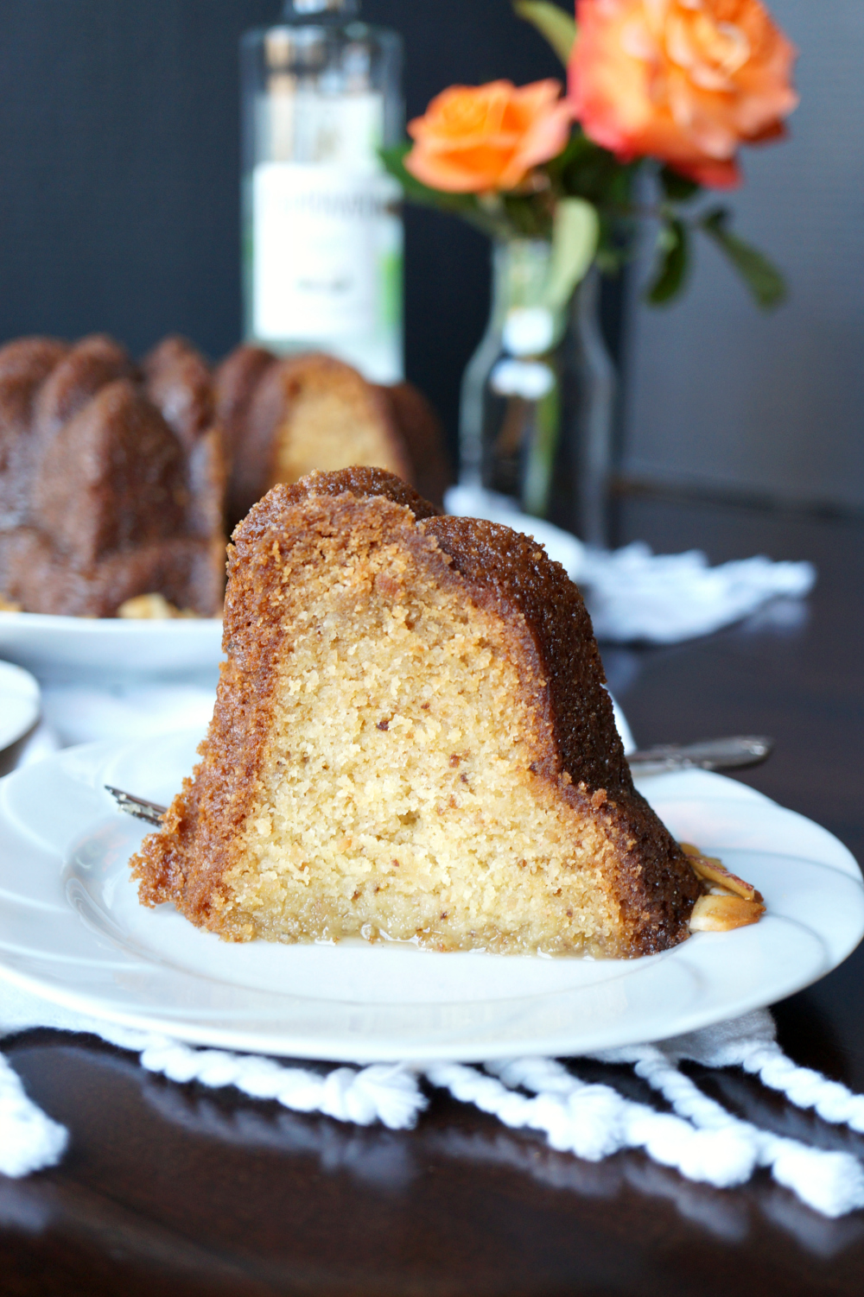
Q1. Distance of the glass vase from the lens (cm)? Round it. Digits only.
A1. 78

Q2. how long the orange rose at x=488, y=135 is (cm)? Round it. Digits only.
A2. 6

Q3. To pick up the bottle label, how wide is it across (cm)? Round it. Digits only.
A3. 7

